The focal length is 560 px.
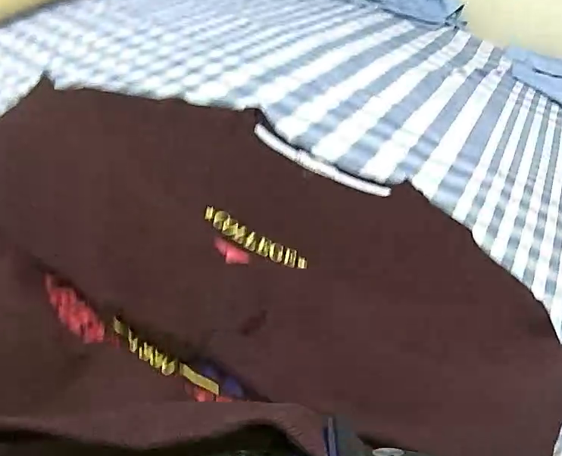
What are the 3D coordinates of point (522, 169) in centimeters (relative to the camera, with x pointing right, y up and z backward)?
(36.2, 9.5, -80.3)

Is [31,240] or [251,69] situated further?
[251,69]

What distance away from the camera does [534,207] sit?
728 millimetres

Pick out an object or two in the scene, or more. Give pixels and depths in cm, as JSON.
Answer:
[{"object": "bed", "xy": [460, 91], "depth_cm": 97.6}]

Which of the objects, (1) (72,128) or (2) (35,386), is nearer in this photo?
(2) (35,386)

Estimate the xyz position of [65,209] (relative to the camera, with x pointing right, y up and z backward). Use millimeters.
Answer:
(-205, 22, -514)

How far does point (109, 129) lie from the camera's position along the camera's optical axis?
63.0 centimetres

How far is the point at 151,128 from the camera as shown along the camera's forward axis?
64.9 centimetres

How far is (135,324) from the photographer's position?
420 mm

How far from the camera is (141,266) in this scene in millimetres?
475

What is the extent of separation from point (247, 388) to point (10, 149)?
371 millimetres

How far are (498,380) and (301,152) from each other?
1.184 ft

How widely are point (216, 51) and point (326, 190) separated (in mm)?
367

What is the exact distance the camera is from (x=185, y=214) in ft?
1.79

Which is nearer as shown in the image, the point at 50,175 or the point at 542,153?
the point at 50,175

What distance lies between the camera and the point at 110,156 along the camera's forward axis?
59.1cm

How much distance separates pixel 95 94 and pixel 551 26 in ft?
3.56

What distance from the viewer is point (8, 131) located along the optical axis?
58.2 centimetres
